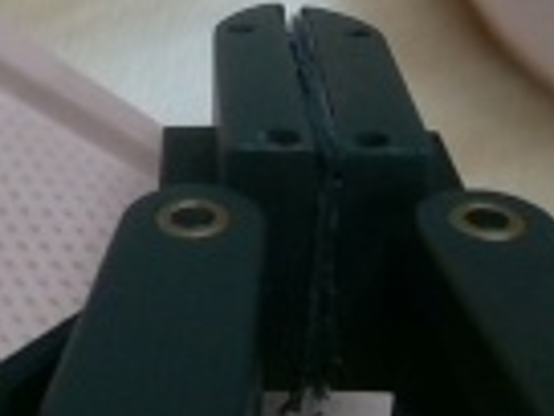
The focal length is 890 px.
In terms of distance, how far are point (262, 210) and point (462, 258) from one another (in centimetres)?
2.1

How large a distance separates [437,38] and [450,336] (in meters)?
0.094

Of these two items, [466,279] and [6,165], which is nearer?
[466,279]

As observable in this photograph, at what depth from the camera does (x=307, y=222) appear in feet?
0.286

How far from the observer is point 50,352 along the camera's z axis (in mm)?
71

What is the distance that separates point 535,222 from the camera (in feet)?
0.262

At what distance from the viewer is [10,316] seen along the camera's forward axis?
107 mm

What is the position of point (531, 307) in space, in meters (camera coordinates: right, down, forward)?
(0.019, 0.007, 0.069)

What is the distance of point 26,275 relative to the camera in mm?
110

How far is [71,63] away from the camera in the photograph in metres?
0.136

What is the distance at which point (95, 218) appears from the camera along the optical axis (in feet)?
0.384

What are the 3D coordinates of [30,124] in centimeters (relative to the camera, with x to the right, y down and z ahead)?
(-3.5, -1.2, 12.2)

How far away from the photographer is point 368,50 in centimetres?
10.8

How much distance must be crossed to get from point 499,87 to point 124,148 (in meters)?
0.070

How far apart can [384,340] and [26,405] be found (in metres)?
0.037

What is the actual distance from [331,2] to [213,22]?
0.022 metres

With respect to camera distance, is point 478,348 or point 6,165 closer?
point 478,348

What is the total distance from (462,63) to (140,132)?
6.3cm

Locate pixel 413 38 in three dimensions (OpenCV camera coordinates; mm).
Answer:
(24, -30, 155)

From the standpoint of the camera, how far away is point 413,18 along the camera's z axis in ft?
0.512
